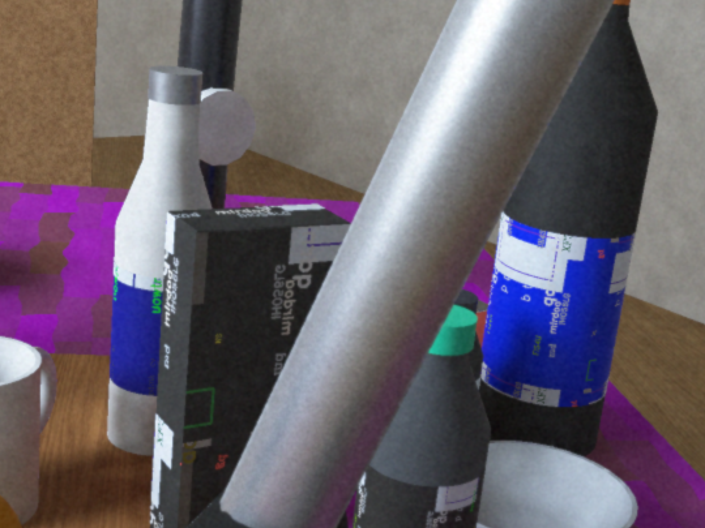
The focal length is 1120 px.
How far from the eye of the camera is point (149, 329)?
665mm

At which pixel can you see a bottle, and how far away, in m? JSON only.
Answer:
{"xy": [569, 250], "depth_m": 0.690}

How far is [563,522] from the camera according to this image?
0.653 m

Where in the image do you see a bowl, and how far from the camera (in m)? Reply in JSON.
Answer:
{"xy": [548, 505], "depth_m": 0.667}

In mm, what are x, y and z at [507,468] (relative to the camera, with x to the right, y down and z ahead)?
(95, 125, 681)

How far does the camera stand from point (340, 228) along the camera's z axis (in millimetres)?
569

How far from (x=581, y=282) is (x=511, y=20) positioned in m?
0.409

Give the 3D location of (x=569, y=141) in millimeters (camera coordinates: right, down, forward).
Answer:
(131, -74, 672)

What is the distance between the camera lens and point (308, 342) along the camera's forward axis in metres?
0.360

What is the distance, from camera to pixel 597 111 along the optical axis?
2.179 ft

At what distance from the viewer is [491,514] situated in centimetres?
65.4

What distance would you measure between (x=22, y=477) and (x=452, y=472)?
0.247 meters

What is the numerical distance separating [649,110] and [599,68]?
42 mm

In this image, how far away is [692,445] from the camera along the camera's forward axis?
7.789 ft

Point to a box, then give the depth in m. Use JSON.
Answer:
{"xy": [227, 339], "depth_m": 0.555}

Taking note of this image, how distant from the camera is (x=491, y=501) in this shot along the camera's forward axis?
0.667m
